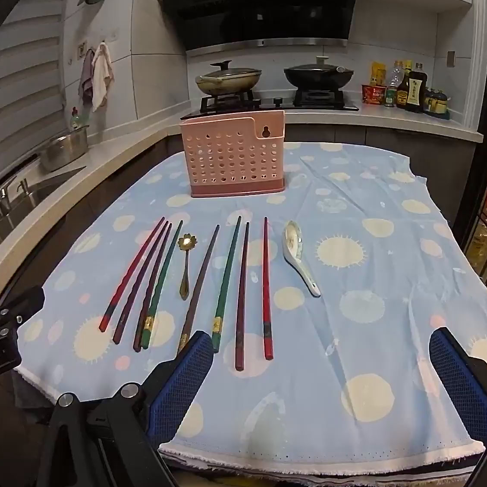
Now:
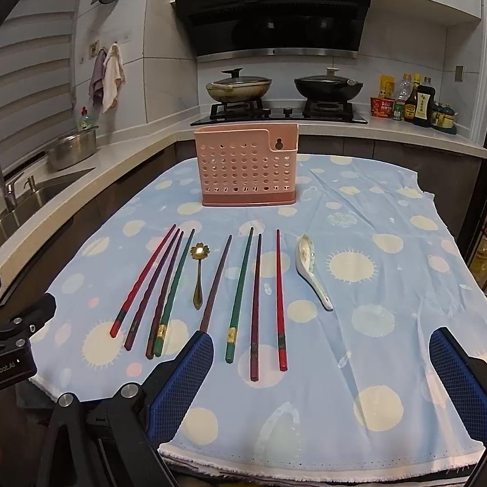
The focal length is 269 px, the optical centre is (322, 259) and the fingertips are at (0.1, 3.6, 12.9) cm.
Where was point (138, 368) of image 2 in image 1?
[126, 361]
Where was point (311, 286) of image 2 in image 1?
[298, 272]
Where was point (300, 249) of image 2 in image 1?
[287, 236]
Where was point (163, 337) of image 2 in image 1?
[150, 330]
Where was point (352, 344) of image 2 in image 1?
[340, 331]
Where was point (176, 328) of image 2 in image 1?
[163, 319]
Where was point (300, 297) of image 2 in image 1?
[287, 284]
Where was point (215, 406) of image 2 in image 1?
[202, 398]
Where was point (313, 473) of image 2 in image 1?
[301, 465]
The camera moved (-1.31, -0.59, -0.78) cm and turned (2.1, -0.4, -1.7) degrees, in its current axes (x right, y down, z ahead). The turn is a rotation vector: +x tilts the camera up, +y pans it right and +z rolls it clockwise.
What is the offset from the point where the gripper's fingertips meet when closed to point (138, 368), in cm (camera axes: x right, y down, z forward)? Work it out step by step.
Match in image 1: (126, 361)
Lens distortion: too large to triangulate
Depth ~ 20.8 cm
Right of the camera ~ -18.7 cm
Down from the camera ~ 11.1 cm
From the fingertips = (right, down, depth) - fingertips = (-18.7, 11.1, 20.8) - (0.1, 3.6, 12.9) = (-18.8, 7.5, 7.9) cm
Between the fingers? no
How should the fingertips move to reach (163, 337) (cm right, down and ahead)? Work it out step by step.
Match in image 1: (150, 330)
Lens distortion: too large to triangulate
Depth ~ 24.3 cm
Right of the camera ~ -17.2 cm
Down from the camera ~ 8.5 cm
From the fingertips = (right, down, depth) - fingertips = (-17.2, 8.5, 24.3) - (0.1, 3.6, 12.9) = (-17.3, 4.9, 11.4) cm
Between the fingers? no
